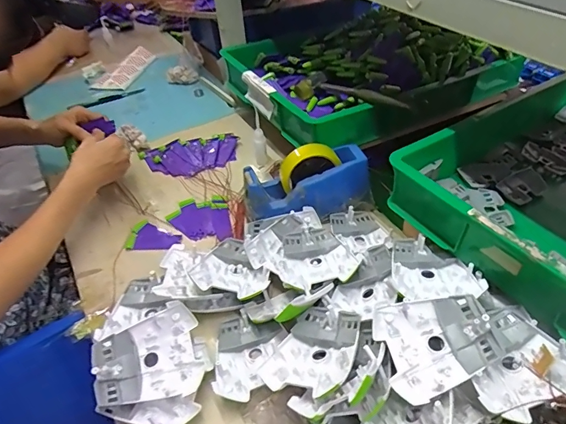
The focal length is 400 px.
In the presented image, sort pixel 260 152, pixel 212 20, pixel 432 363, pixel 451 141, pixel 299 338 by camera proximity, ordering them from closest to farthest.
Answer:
pixel 432 363 → pixel 299 338 → pixel 451 141 → pixel 260 152 → pixel 212 20

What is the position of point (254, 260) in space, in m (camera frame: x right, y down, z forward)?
(-0.037, 0.063, 0.532)

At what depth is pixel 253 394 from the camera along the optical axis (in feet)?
1.434

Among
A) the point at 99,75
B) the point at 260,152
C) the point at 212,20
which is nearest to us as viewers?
the point at 260,152

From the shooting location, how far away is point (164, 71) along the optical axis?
109.3 cm

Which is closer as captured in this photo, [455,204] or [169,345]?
[455,204]

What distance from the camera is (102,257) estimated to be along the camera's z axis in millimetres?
625

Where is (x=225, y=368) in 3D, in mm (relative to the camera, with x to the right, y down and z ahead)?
(-63, 177, 455)

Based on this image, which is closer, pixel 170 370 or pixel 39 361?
pixel 170 370

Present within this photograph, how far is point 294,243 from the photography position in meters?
0.556

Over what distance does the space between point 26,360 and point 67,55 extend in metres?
0.954

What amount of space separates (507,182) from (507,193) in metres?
0.018

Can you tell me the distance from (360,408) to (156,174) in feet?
1.857

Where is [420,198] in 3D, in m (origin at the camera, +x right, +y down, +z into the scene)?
(0.207, -0.020, 0.579)

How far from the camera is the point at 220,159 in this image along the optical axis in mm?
793

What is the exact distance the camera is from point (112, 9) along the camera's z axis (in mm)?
1399

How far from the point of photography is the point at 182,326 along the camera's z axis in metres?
0.472

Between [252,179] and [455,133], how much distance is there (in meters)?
0.295

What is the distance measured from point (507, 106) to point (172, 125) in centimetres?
74.6

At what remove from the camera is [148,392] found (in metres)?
0.440

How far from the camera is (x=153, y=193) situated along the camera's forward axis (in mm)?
776

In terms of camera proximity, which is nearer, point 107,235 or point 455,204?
point 455,204

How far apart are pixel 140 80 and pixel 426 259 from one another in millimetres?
896
